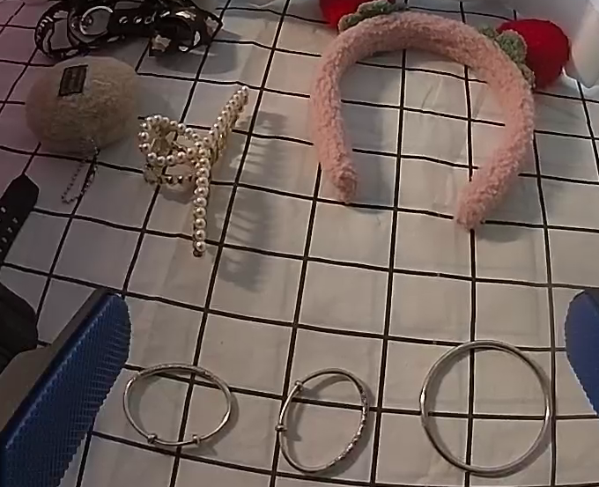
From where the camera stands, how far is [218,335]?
0.272 meters

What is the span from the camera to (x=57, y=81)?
29.2cm

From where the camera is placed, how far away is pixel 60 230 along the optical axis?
0.963 feet

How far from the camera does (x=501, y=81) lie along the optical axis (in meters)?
0.328

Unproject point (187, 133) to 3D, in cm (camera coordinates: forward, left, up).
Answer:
(29.0, 6.3, 5.9)

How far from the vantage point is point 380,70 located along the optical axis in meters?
0.355

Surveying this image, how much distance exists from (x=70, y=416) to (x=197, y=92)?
0.941 feet

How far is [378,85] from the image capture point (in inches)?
13.72

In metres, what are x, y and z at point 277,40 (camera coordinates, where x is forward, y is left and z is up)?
(0.364, 0.017, 0.143)

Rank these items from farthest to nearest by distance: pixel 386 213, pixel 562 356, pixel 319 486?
pixel 386 213, pixel 562 356, pixel 319 486

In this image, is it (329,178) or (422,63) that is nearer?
(329,178)

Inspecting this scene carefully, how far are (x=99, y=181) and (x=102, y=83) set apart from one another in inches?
2.30

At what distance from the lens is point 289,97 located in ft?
1.123

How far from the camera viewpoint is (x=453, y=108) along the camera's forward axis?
0.341m

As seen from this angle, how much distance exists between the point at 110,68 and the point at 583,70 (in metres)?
0.324

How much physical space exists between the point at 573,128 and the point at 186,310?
28.0 centimetres

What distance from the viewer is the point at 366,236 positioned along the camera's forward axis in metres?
0.299

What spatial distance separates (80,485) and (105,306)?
0.182m

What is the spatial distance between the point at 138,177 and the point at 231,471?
0.175m

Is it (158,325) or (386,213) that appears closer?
(158,325)

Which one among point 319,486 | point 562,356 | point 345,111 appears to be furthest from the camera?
point 345,111

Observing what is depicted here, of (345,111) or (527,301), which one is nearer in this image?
(527,301)

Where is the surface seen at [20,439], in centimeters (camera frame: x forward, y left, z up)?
(7.1, 4.3, -3.1)
